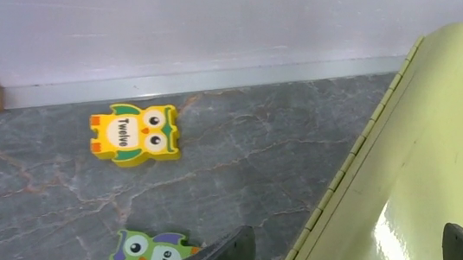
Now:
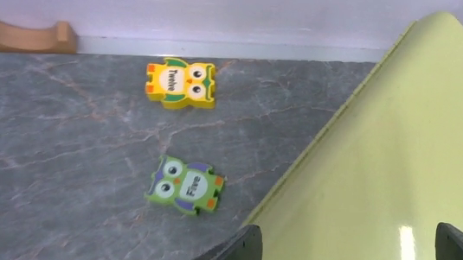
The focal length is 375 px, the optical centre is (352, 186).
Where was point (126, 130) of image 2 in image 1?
[74, 202]
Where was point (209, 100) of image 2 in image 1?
[173, 151]
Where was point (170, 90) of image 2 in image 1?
[123, 145]
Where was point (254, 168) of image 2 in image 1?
[238, 226]
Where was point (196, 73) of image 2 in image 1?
[153, 120]
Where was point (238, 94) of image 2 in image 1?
[208, 137]
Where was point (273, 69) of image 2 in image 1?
[247, 100]
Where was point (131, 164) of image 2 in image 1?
[84, 244]
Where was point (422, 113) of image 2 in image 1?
[450, 174]
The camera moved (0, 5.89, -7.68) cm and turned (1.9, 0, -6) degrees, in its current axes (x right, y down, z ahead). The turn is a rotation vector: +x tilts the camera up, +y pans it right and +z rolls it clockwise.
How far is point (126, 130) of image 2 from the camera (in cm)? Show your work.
In image 1: (74, 202)
Lens distortion: small
Without the rotation = (74, 202) rotated by (-1.9, 0, 6) degrees = (73, 185)
Disparity in y = 185 - 130 = 55 px
Pixels from centre = 185 - 186 = -1 px
Depth = (focal length * move down - pixels from centre * move ahead) / disparity = (375 * 5.89 - (-1) * (-7.68)) / 55 = (2208.75 - 7.68) / 55 = 2201.07 / 55 = 40.0 cm
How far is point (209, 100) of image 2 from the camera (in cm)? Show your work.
In image 1: (173, 151)
Lens distortion: small
Without the rotation = (173, 151) rotated by (-1.9, 0, 6) degrees = (178, 145)
Disparity in y = 145 - 100 = 45 px
Pixels from centre = 145 - 186 = -41 px
Depth = (focal length * move down - pixels from centre * move ahead) / disparity = (375 * 5.89 - (-41) * (-7.68)) / 45 = (2208.75 - 314.88) / 45 = 1893.87 / 45 = 42.1 cm
